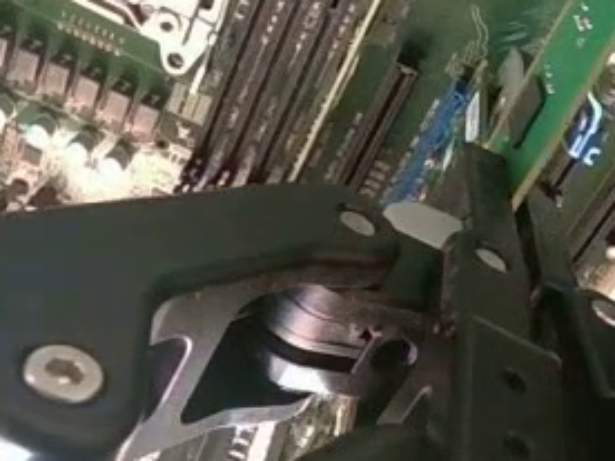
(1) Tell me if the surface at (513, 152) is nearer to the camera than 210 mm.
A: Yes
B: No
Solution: A: Yes
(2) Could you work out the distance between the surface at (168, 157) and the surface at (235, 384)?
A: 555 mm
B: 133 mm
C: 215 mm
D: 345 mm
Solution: C: 215 mm
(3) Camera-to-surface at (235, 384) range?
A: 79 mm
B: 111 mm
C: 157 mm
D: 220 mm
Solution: B: 111 mm
